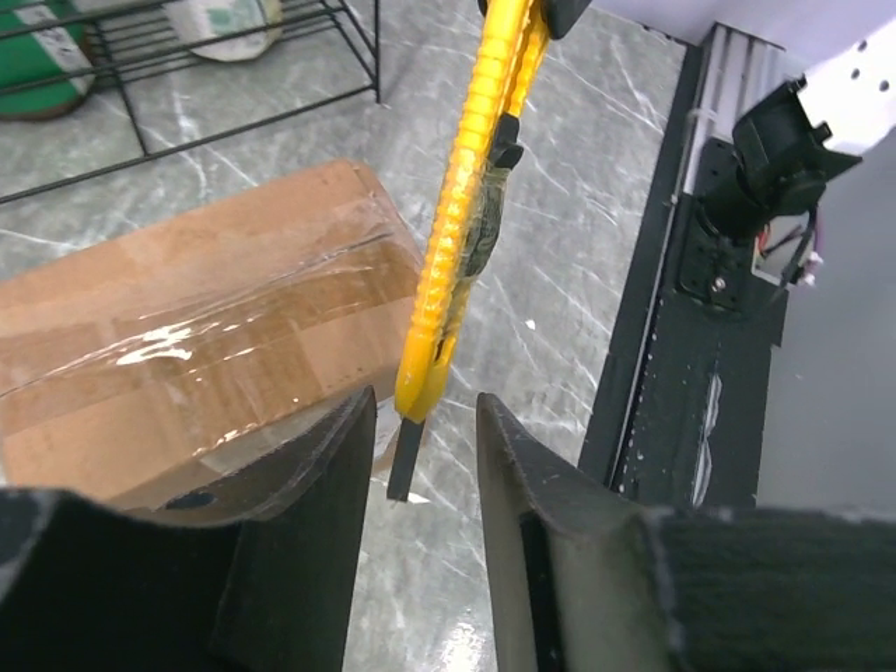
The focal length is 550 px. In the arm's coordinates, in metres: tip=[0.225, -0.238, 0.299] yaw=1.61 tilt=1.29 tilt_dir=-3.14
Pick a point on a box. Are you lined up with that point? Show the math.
Box: at (170, 350)
Spot straight below the gripper: (424, 404)
Offset right in the image ≈ -0.092 m
Offset up in the image ≈ 0.033 m
Image right, in the arm's axes = (cos(yaw), sin(yaw)) = (cos(1.61), sin(1.61)) = (-0.039, 0.999)
Image up, in the arm's axes = (-sin(yaw), cos(yaw)) = (-0.999, -0.039)
Move = offset right * image right + offset up * image up = -0.092 * (-0.039, 0.999) + 0.033 * (-0.999, -0.039) = (-0.029, -0.093) m
New position = tip + move = (0.225, -0.238) + (-0.029, -0.093) = (0.196, -0.331) m
Length of the move = sqrt((-0.029)^2 + (-0.093)^2) = 0.097 m
Lined up (within 0.02 m)? 0.097 >= 0.02, so no
